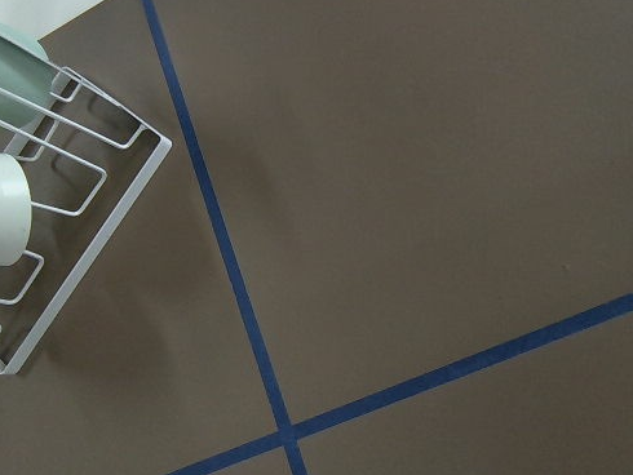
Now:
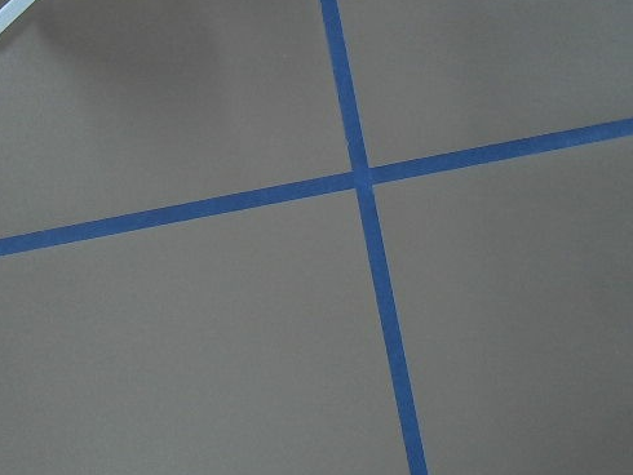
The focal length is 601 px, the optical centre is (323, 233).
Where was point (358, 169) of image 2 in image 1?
[283, 428]
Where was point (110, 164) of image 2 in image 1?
[101, 453]
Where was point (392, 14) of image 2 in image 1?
[289, 290]
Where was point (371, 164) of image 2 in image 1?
[292, 422]
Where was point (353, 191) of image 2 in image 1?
[282, 449]
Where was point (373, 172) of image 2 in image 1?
[295, 429]
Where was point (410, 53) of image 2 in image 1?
[308, 319]
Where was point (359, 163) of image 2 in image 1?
[283, 422]
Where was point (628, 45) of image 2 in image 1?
[494, 273]
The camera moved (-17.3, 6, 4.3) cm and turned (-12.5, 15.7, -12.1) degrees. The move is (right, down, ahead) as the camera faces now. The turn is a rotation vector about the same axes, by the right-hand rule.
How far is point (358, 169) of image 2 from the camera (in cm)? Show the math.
Same point in image 1: (283, 428)
Lens distortion: small
With the camera's turn undone = (283, 428) rotated by (12.5, -15.7, 12.1) degrees = (88, 268)
Shift in x = 88 - 358 = -270 px
Pixels from centre = 88 - 323 = -235 px
Depth = (focal length * move right - pixels from centre * move ahead) / shift = (601 * (-17.3) - (-235) * 4.3) / (-270) = (-10397.3 - (-1010.5)) / (-270) = -9386.8 / (-270) = 34.8 cm
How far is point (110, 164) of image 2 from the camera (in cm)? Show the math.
Same point in image 1: (101, 453)
Lens distortion: small
With the camera's turn undone = (101, 453) rotated by (12.5, -15.7, 12.1) degrees = (-129, 262)
Shift in x = -129 - 110 = -239 px
Pixels from centre = -129 - 323 = -452 px
Depth = (focal length * move right - pixels from centre * move ahead) / shift = (601 * (-17.3) - (-452) * 4.3) / (-239) = (-10397.3 - (-1943.6)) / (-239) = -8453.7 / (-239) = 35.4 cm
